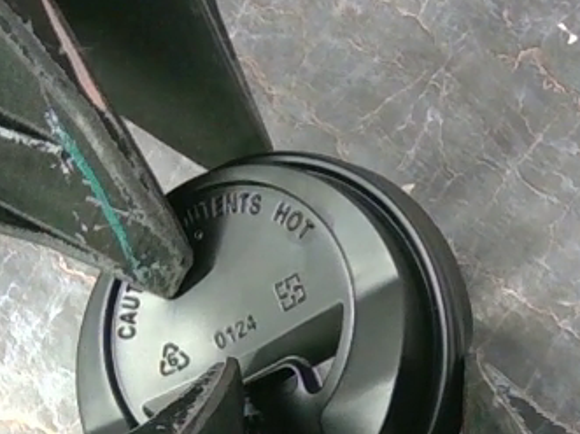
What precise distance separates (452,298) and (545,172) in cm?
11.4

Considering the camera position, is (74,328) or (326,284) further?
(74,328)

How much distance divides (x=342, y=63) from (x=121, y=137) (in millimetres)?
153

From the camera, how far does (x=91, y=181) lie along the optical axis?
0.503 ft

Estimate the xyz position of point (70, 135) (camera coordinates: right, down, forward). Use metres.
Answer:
(-0.041, -0.015, 0.149)

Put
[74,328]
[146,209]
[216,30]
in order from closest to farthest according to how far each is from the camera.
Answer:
[146,209] < [216,30] < [74,328]

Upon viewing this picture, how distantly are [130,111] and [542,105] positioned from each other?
0.440 feet

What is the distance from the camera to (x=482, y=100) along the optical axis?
0.856 feet

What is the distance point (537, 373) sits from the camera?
0.22 metres

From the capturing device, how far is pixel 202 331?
159 mm

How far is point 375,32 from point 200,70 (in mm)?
115

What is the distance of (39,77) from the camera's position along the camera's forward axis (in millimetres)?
144

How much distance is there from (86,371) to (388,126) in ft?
0.48

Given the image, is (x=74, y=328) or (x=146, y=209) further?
(x=74, y=328)

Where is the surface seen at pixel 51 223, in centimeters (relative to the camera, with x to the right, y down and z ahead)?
(-4.8, 0.2, 16.1)

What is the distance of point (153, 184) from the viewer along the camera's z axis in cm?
15.6

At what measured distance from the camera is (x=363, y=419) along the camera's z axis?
0.14 meters

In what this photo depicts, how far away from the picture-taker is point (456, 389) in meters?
0.14

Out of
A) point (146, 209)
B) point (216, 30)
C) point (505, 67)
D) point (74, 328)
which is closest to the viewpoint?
point (146, 209)

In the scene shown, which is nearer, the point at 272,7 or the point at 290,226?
the point at 290,226

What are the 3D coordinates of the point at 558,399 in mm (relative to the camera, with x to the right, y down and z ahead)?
(81, 55, 218)

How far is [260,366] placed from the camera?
151 mm

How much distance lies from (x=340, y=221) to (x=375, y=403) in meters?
0.04
